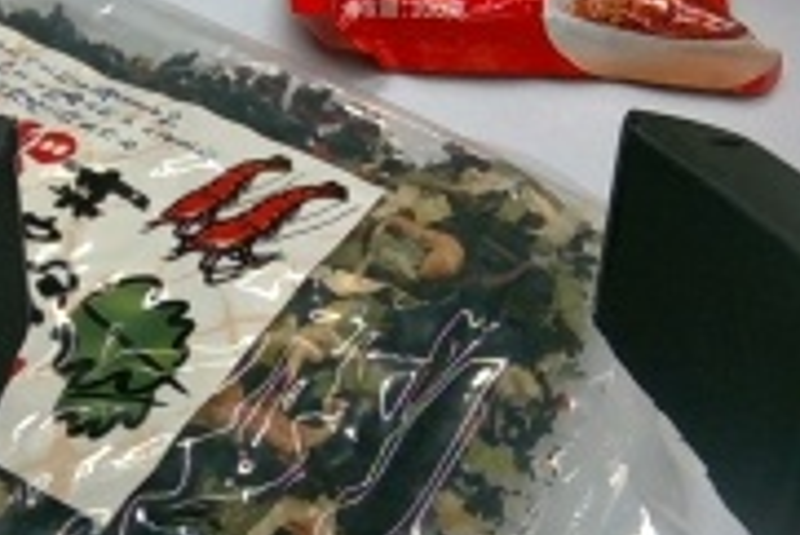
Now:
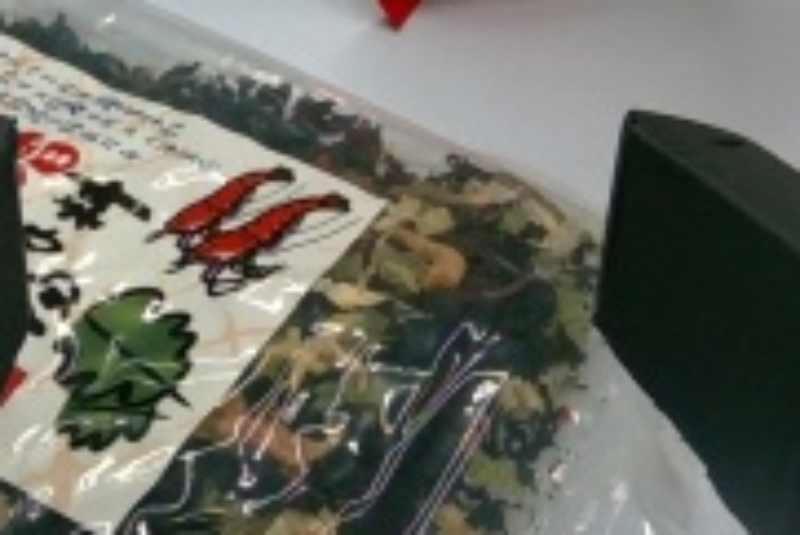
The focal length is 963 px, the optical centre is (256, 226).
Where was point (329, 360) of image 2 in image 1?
[326, 347]
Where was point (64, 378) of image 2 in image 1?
[62, 365]
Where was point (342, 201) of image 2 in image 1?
[340, 188]
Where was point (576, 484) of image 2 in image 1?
[574, 470]
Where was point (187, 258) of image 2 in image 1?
[186, 246]
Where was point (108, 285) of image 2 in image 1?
[106, 273]
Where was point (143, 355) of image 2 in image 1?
[141, 343]
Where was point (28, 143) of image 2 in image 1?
[26, 134]
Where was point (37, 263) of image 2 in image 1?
[36, 251]
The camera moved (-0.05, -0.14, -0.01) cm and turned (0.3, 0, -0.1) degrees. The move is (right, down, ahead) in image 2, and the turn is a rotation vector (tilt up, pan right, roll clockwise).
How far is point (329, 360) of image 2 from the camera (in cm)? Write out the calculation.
Same point in image 1: (326, 347)
Lens distortion: small
Corrected for the turn = (326, 347) rotated by (-0.3, 0, 0.1) degrees = (326, 352)
Parallax in y = 352 - 360 = -8 px, too small to triangulate
Estimated depth ~ 18.5 cm
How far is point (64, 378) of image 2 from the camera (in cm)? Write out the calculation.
Same point in image 1: (62, 365)
Lens distortion: small
Corrected for the turn = (62, 365) rotated by (-0.3, 0, 0.1) degrees = (62, 370)
Parallax in y = 370 - 378 = -8 px, too small to triangulate
Estimated depth ~ 18.1 cm
